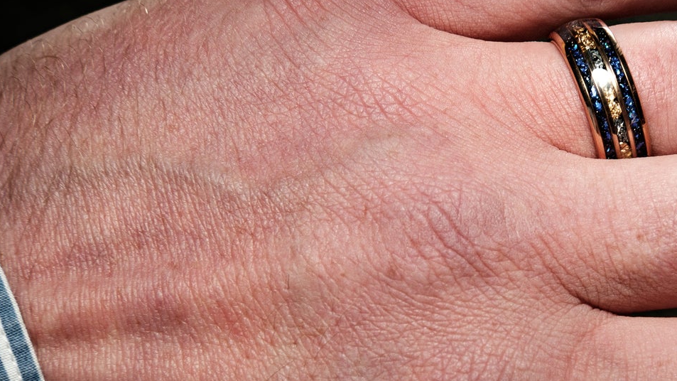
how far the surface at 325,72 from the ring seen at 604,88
43 millimeters.
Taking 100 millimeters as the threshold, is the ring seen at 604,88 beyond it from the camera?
Yes.
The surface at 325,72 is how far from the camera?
198 millimeters.
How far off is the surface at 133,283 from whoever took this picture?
189 millimeters.
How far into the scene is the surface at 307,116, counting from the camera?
195 millimeters.
